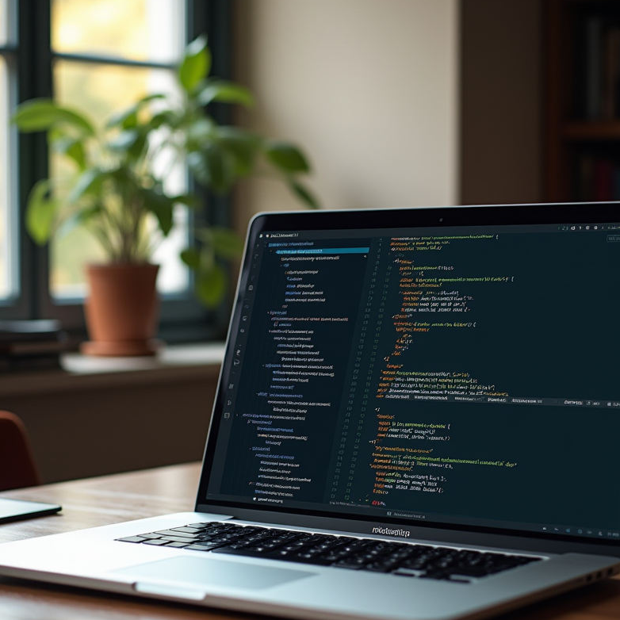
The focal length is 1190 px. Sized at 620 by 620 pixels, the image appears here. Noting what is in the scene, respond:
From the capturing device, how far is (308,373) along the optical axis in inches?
42.2

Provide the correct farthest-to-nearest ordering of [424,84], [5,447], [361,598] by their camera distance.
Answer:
[424,84], [5,447], [361,598]

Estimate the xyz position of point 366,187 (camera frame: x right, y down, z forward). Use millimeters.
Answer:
(157, -339, 3300)

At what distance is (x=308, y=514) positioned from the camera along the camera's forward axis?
1.02m

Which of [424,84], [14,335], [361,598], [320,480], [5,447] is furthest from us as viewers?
[424,84]

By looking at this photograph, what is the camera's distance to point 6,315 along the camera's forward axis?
118 inches

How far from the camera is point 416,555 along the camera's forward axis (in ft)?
2.92

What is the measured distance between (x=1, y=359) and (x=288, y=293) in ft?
5.19

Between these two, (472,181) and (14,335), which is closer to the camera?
(14,335)

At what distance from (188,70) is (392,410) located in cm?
215

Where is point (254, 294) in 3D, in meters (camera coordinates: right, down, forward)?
(-0.05, -0.01, 1.13)

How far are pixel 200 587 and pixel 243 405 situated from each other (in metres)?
0.30

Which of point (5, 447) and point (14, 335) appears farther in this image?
point (14, 335)

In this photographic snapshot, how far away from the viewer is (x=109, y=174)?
2.80m

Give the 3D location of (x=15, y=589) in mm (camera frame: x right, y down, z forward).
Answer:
(-223, 212, 898)

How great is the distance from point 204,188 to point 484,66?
89cm

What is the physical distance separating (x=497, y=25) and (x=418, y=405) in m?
2.45

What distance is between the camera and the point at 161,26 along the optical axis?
3.46 metres

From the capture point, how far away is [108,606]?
841 millimetres

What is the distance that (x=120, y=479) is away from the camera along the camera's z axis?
147cm

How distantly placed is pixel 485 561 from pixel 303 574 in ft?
0.45

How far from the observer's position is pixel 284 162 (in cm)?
309
